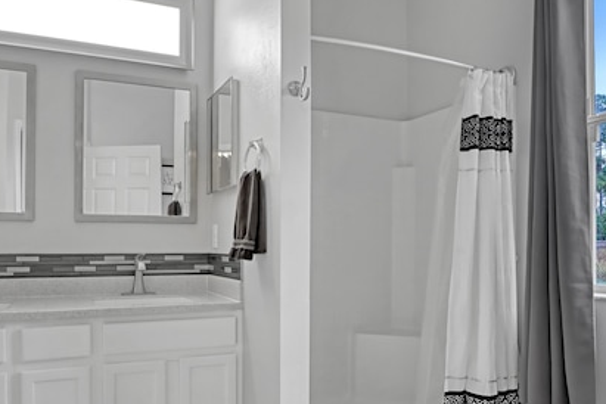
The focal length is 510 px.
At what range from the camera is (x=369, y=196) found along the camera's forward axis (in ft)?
11.3

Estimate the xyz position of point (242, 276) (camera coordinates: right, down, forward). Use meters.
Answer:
(-0.30, 0.36, 2.46)

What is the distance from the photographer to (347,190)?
11.1ft

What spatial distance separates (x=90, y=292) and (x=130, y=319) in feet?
1.87

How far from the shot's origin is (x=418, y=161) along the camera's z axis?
3462 millimetres

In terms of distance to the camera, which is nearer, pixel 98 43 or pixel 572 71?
pixel 572 71

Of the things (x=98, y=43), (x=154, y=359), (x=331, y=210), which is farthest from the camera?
(x=331, y=210)

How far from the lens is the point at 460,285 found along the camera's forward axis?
8.07ft

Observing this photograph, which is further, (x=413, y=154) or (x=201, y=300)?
(x=413, y=154)

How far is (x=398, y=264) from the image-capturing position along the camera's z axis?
346cm

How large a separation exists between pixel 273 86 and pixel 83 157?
1186 mm

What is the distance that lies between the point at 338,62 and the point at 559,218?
1771mm

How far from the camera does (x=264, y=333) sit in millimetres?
2165

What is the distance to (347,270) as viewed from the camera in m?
3.35

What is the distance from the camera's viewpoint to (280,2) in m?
2.09

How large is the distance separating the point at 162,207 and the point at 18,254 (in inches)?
30.1

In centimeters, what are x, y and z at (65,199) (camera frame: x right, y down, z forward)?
(-124, -1, 262)

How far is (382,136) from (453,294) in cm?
139

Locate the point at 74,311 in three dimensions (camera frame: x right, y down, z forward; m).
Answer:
(-0.97, 0.47, 2.11)

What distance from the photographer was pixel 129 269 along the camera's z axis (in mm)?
2728

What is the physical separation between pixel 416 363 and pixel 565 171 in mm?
1335

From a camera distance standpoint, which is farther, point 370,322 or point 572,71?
point 370,322

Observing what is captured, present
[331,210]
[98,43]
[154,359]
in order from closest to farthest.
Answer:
[154,359]
[98,43]
[331,210]
